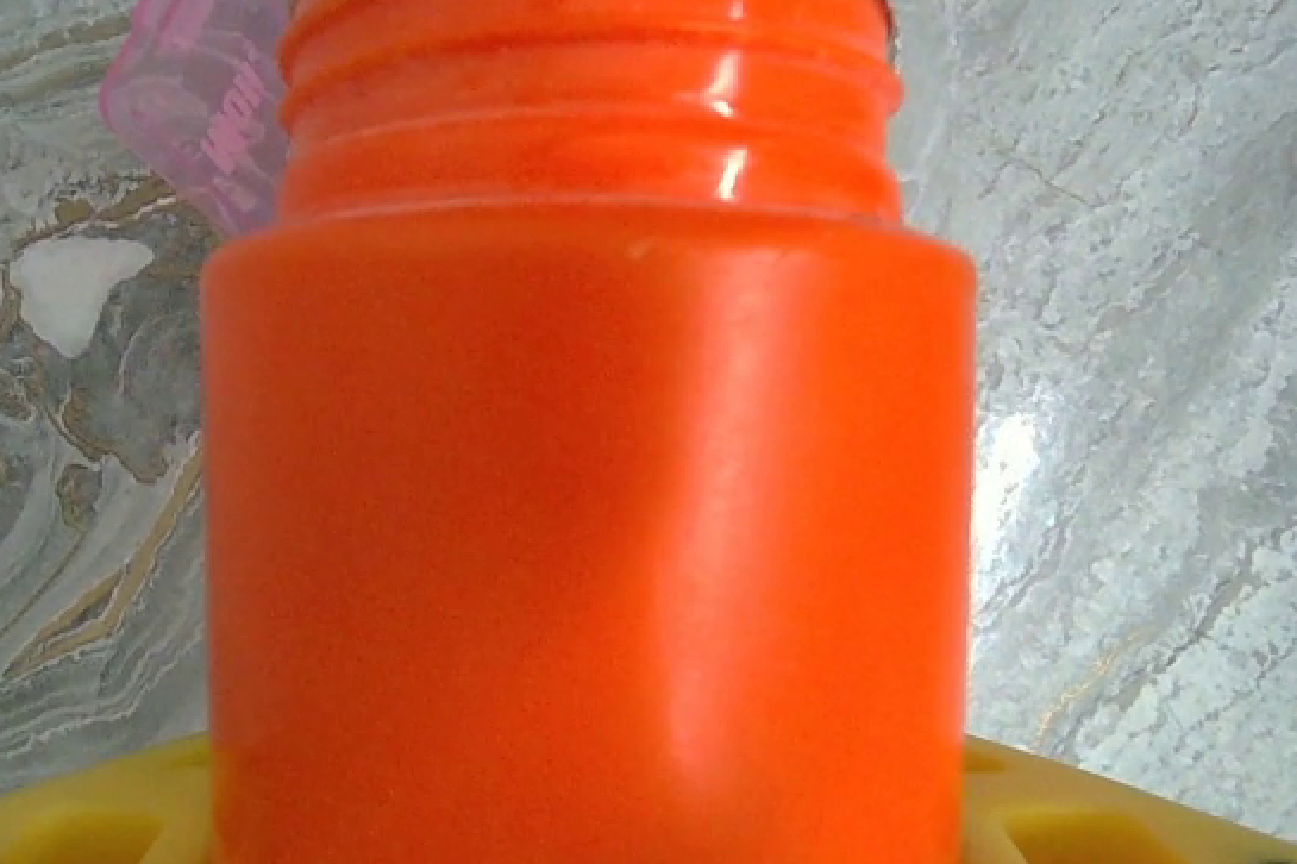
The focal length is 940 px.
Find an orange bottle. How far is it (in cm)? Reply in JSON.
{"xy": [591, 379], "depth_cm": 5.0}
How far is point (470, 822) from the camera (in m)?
0.05
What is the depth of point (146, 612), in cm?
14.3
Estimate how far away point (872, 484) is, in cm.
5.5
